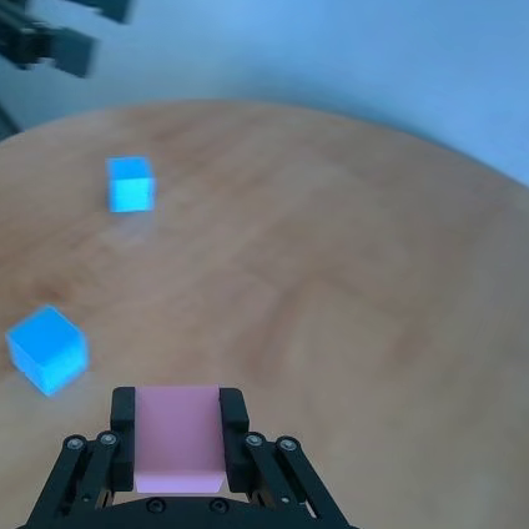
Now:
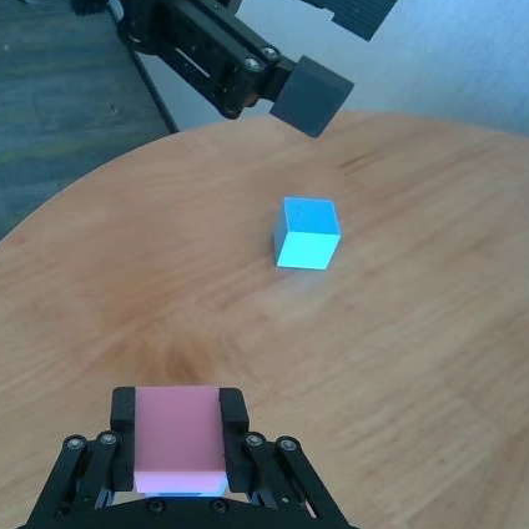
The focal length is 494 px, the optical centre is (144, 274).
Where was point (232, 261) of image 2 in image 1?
[78, 214]
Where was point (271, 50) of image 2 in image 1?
[41, 23]
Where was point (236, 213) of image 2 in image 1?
[78, 181]
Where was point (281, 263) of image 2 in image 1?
[115, 210]
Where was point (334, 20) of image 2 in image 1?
[103, 14]
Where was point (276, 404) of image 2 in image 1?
[122, 302]
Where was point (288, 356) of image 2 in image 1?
[128, 269]
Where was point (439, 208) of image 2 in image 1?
[232, 157]
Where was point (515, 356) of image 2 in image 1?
[289, 241]
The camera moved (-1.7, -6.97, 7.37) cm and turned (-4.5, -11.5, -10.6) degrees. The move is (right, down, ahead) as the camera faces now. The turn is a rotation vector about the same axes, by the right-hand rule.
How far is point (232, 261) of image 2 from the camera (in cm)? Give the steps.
In image 1: (78, 214)
Lens distortion: small
Without the rotation = (78, 214) rotated by (4.5, 11.5, 10.6) degrees = (193, 173)
Parallax in y = 173 - 261 = -88 px
Pixels from centre = 173 - 274 = -101 px
Depth = (focal length × move down - pixels from centre × move ahead) / parallax = (494 × (-6.97) - (-101) × 7.37) / (-88) = (-3443.18 - (-744.37)) / (-88) = -2698.81 / (-88) = 30.7 cm
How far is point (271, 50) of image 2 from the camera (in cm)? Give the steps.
In image 1: (41, 23)
Lens distortion: small
Without the rotation = (41, 23) rotated by (4.5, 11.5, 10.6) degrees = (192, -30)
Parallax in y = -30 - 50 = -80 px
Pixels from centre = -30 - 274 = -304 px
Depth = (focal length × move down - pixels from centre × move ahead) / parallax = (494 × (-6.97) - (-304) × 7.37) / (-80) = (-3443.18 - (-2240.48)) / (-80) = -1202.7 / (-80) = 15.0 cm
